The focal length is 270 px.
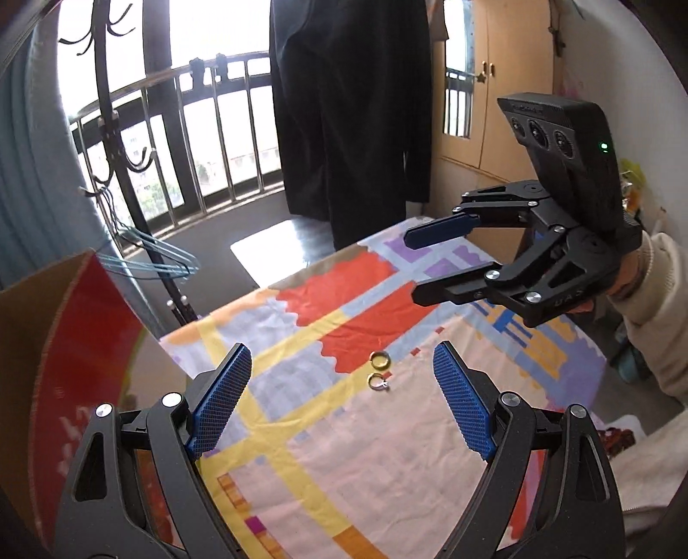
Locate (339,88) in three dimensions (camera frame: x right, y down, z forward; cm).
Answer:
(0.0, -51.0, 56.8)

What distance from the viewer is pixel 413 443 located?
0.768 feet

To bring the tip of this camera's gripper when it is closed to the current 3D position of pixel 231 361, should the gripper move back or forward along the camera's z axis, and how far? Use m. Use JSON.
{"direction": "back", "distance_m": 0.032}

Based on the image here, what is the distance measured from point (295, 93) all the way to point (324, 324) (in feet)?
2.293

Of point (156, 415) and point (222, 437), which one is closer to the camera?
point (156, 415)

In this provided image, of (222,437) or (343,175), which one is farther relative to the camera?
(343,175)

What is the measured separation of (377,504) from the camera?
0.188m

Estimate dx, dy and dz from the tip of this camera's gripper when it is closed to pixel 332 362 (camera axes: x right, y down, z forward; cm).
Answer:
(-0.8, 6.2, 17.8)

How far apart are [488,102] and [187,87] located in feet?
4.419

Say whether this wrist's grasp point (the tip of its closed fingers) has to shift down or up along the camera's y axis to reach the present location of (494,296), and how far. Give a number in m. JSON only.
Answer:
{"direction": "up", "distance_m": 0.026}

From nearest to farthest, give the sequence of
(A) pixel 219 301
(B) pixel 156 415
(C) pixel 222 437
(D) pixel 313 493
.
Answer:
(B) pixel 156 415 → (D) pixel 313 493 → (C) pixel 222 437 → (A) pixel 219 301

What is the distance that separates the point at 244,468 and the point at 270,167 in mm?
1053

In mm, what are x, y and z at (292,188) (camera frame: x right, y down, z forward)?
(-179, -350, 956)

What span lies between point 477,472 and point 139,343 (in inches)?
14.02

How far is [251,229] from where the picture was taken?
1.011m

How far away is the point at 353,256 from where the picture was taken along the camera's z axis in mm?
442

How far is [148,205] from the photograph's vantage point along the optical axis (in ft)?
2.543

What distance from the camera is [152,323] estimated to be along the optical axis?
2.588 feet

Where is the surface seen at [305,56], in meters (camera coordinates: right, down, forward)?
(-0.092, -0.610, 0.527)

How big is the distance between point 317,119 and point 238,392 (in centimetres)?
80.3

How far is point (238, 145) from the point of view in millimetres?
863

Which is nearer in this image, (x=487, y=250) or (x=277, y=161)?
(x=277, y=161)

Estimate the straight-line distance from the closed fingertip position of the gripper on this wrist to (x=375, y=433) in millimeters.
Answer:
174

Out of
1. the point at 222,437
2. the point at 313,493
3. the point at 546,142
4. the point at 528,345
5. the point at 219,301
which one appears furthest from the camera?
the point at 219,301

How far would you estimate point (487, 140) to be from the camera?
3.562 ft

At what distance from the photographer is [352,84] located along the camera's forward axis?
0.541 m

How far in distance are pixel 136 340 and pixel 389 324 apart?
0.295 m
